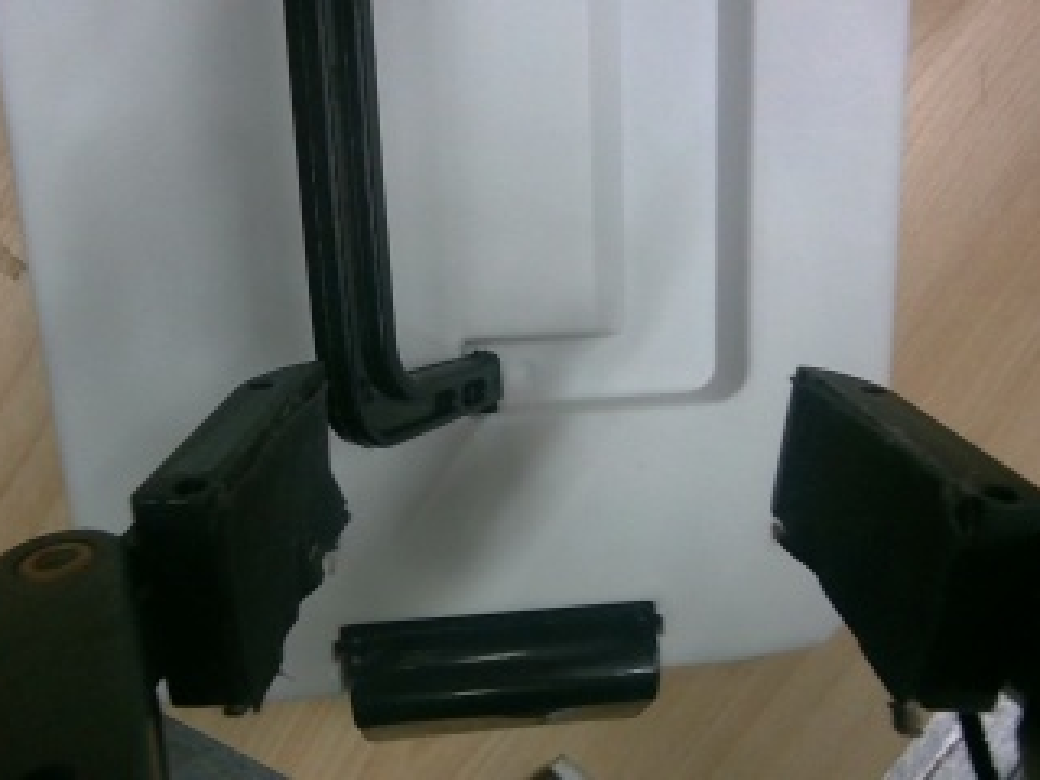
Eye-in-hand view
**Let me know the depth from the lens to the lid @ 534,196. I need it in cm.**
14.3

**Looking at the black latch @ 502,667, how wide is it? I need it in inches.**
0.9

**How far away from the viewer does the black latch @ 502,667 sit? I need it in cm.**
15.0

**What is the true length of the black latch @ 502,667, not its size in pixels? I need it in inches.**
2.7

